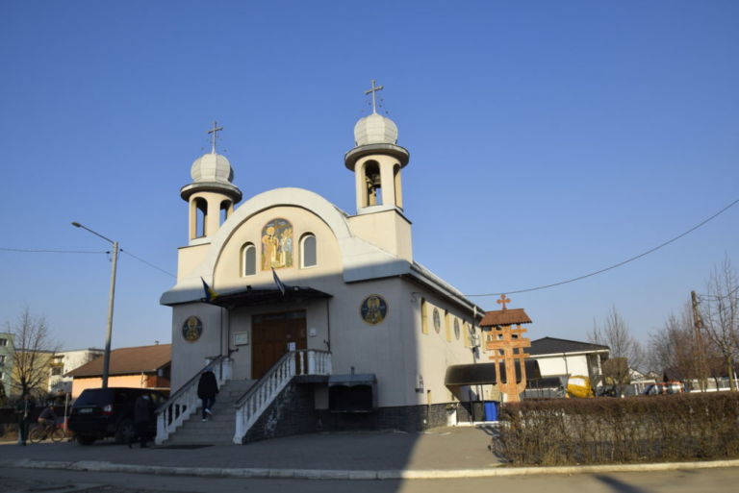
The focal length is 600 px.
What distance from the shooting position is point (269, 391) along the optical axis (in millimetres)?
17828

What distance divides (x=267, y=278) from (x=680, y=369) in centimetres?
2330

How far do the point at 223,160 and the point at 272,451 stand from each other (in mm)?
16768

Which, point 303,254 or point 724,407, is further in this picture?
point 303,254

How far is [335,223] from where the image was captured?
2214cm

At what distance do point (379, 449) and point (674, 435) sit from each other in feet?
21.1

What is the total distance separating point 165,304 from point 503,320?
46.3 ft

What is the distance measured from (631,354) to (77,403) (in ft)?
132

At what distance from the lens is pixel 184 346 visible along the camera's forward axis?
942 inches

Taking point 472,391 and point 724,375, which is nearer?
point 472,391

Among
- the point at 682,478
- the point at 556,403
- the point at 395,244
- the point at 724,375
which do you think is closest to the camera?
the point at 682,478

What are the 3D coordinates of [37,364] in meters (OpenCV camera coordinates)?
(-29.66, 10.56, 53.28)

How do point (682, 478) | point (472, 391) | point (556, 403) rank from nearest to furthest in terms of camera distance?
point (682, 478) → point (556, 403) → point (472, 391)

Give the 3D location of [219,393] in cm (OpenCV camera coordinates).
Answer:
(-503, 495, 2009)

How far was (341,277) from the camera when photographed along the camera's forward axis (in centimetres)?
2167

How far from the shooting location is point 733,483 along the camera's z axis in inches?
317

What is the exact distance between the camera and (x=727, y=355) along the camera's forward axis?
22.2 m

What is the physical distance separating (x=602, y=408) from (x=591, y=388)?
2279cm

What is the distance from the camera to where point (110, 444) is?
708 inches

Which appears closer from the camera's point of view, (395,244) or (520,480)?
(520,480)

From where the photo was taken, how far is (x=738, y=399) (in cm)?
966

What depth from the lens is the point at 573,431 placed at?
1015 centimetres

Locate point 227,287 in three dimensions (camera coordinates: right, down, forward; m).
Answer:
(-5.64, 1.65, 23.75)
